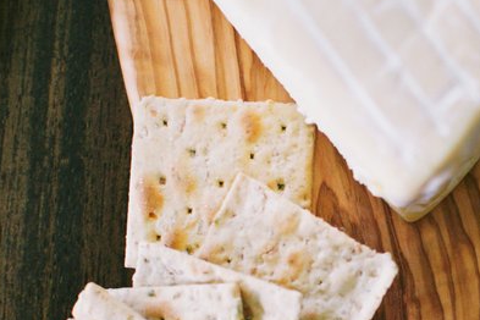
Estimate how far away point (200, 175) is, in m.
0.576
